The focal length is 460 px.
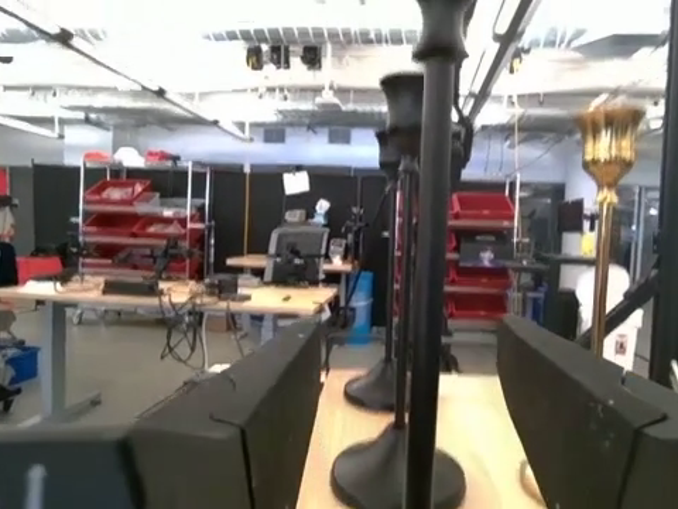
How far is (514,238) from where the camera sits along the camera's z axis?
4843 mm

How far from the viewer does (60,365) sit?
9.122 feet

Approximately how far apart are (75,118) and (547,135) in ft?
17.964

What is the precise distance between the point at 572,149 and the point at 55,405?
5273 mm

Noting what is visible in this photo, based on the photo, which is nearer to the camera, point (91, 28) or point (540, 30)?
point (540, 30)

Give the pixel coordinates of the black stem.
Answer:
[431, 212]

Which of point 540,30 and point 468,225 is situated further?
point 468,225

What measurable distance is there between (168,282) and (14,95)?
4.506 m

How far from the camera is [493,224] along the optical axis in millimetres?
4933

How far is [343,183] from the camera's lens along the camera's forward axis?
5245 mm

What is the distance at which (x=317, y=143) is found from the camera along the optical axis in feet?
18.054

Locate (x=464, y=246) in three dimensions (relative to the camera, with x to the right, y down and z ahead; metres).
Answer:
(1.385, -0.086, 4.963)

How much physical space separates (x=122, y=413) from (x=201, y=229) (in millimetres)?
2626

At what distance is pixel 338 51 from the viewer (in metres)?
4.567

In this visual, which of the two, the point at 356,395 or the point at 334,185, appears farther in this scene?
the point at 334,185

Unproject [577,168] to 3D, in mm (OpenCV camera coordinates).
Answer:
(2678, -962, 4950)

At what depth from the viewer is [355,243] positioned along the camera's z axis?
508.2 cm

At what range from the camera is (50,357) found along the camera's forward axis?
107.74 inches
